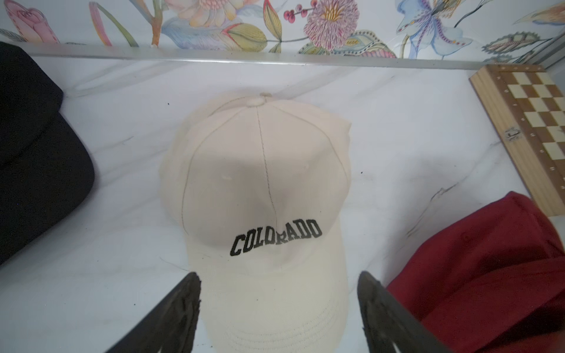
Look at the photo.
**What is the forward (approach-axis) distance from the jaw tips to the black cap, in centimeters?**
Roughly 13.1 cm.

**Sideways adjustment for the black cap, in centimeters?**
25.2 cm to the left.

